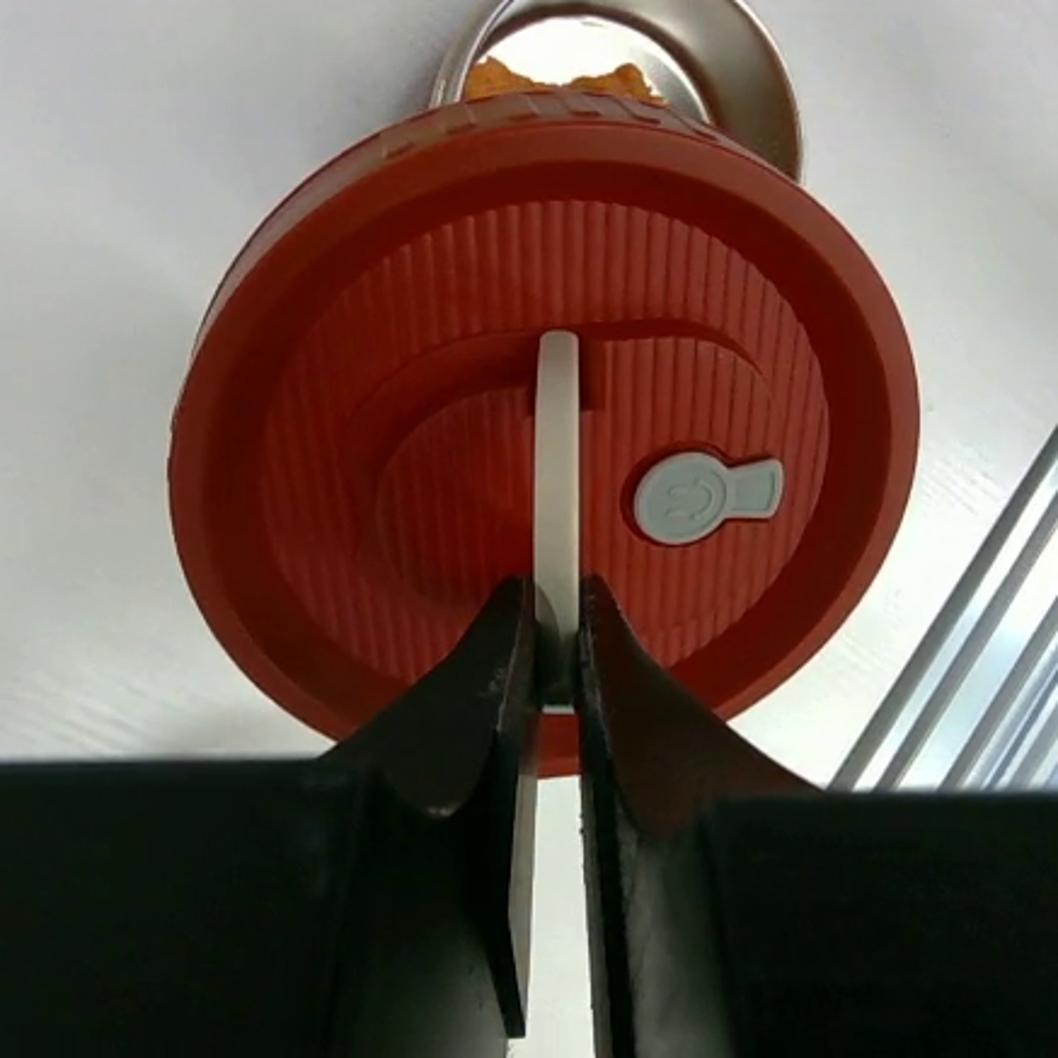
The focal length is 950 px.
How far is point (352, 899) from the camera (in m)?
0.033
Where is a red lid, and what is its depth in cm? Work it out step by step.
Location: (354, 417)
Opposite edges: (176, 432), (913, 386)
Size in the image = sqrt((913 - 176)**2 + (432 - 386)**2) = 738 px
Physical size ~ 10.7 cm
Distance = focal length * physical size / size in the image = 950 * 10.7 / 738 = 13.8 cm
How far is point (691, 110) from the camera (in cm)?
31.6
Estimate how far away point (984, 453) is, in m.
0.390
